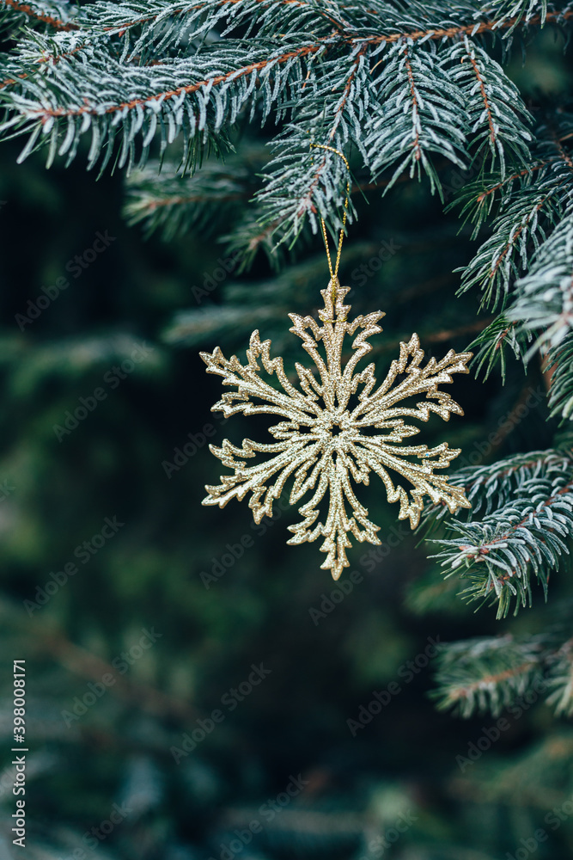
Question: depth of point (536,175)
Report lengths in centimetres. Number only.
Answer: 28.0

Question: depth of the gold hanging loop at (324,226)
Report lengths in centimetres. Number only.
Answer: 30.2

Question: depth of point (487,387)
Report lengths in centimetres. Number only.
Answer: 43.6

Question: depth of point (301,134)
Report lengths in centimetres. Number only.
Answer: 27.1

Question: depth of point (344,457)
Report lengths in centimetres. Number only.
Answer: 28.9

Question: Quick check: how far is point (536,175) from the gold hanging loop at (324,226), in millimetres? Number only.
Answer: 75

